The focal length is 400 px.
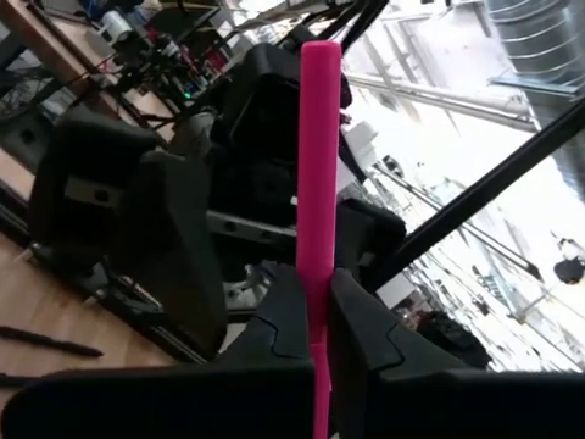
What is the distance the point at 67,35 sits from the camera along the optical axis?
1562mm

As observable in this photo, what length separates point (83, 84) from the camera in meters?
1.377

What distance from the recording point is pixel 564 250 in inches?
146.38

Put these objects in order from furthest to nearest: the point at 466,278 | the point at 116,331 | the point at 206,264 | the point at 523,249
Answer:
the point at 466,278 > the point at 523,249 > the point at 116,331 > the point at 206,264

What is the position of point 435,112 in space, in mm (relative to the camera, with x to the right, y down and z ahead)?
(1600, -1191, 4432)

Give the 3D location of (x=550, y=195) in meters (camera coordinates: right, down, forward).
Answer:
(2.263, -0.207, 3.467)

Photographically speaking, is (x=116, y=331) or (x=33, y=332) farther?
(x=116, y=331)

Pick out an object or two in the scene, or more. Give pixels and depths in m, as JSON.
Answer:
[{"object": "highlighter", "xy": [318, 244], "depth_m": 0.095}]

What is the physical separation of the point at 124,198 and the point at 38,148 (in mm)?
2405

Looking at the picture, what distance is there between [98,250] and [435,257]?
4.842m

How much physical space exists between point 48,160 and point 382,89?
5.055m

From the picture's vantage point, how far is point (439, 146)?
4596 mm

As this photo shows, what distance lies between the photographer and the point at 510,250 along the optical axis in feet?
13.797

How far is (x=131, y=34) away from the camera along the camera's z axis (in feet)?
7.107

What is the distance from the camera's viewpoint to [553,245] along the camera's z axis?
3.786 m

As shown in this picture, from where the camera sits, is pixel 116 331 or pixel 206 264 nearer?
pixel 206 264

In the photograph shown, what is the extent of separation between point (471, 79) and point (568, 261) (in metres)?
1.918

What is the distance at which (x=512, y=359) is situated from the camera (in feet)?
14.606
